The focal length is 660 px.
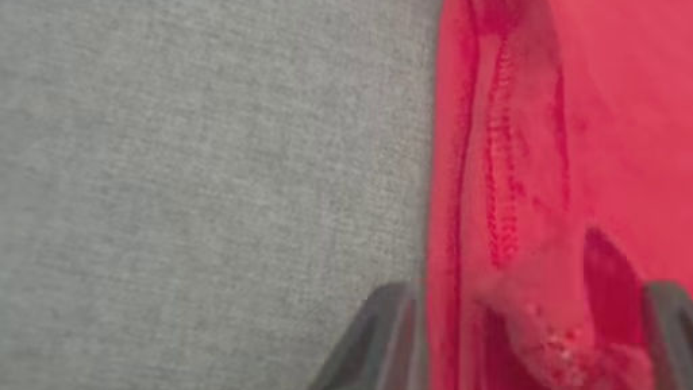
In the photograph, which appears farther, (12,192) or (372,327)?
(12,192)

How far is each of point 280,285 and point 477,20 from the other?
0.262ft

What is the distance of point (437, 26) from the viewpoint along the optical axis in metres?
0.171

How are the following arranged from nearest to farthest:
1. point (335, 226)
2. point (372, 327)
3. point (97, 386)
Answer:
point (372, 327)
point (97, 386)
point (335, 226)

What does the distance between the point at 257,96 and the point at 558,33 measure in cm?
6.6

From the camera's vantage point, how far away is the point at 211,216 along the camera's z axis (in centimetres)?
13.3

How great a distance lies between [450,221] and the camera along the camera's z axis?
0.136 metres

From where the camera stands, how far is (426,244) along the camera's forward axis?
0.139m

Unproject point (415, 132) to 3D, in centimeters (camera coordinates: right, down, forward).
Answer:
(1.6, -1.4, 15.2)

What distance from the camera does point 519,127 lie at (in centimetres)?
13.9

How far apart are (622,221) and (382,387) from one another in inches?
3.41

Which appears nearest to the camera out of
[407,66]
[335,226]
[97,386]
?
[97,386]

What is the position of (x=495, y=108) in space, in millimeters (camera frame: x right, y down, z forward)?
(32, -19, 144)

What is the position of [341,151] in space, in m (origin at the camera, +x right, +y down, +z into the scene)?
(-0.001, -0.009, 0.146)

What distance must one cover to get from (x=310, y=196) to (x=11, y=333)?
0.053 m

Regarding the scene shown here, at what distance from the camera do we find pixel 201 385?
0.387 ft

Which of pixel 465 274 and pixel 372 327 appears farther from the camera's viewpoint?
pixel 465 274

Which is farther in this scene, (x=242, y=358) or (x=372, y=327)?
(x=242, y=358)

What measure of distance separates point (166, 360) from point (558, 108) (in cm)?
8.9

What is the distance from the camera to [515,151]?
5.36 inches

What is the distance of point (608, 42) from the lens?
0.172 meters

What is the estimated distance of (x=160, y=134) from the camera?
14.0cm

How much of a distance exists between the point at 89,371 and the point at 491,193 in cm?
7.6
